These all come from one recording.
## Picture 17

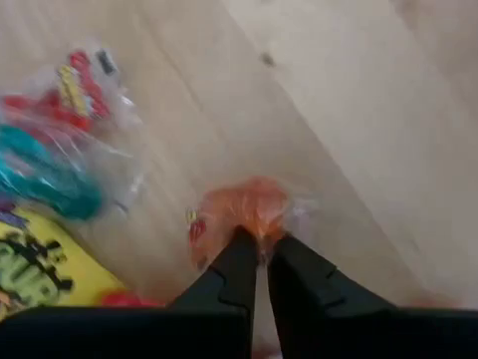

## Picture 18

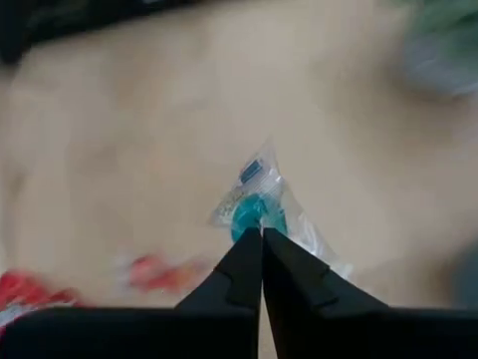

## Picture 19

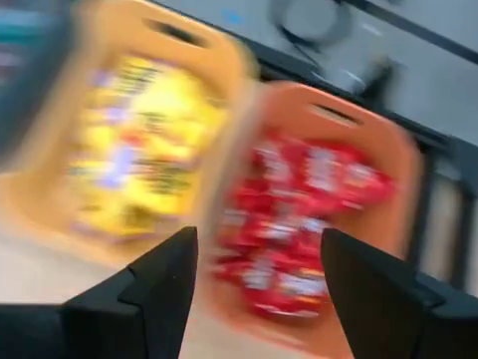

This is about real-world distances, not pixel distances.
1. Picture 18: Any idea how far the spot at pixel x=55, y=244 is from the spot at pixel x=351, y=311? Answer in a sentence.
The distance is about 251mm.
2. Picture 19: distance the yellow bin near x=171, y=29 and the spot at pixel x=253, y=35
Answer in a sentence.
They're about 1218mm apart.
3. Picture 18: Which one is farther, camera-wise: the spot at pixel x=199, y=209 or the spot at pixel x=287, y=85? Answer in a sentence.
That would be the spot at pixel x=287, y=85.
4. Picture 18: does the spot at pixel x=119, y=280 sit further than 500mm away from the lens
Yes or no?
no
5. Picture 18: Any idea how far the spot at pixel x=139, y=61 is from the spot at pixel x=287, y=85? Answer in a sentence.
My estimate is 148mm.
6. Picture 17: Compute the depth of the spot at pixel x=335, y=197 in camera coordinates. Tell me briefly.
Somewhere near 103mm.
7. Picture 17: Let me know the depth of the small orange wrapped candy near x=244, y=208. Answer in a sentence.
The small orange wrapped candy near x=244, y=208 sits about 101mm away.
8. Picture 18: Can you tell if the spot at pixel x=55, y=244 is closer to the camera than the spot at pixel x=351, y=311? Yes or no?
no
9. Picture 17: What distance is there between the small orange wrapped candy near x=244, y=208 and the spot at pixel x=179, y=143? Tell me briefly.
Straight line: 30mm.
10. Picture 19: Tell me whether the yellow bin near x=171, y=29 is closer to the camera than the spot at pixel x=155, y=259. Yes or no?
no
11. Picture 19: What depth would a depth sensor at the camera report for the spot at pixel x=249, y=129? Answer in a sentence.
It's 285mm away.
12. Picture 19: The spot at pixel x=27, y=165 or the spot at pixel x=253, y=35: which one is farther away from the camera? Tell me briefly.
Probably the spot at pixel x=253, y=35.
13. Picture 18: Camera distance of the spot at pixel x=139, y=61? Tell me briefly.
Roughly 318mm.
